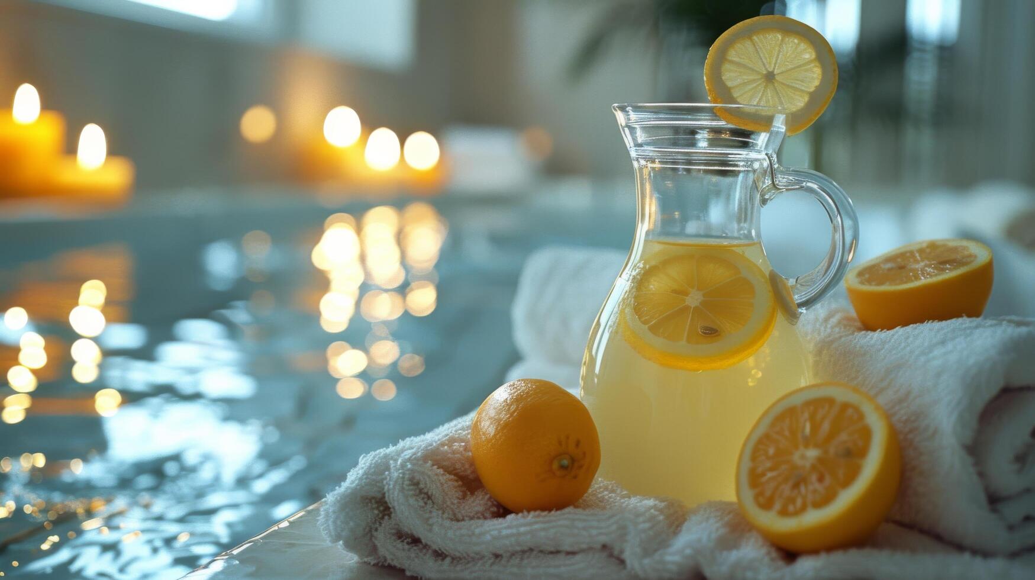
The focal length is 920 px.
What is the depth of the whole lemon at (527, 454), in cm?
44.9
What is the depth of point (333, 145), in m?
3.98
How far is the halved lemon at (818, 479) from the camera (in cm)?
40.4
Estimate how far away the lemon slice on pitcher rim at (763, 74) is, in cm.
50.3
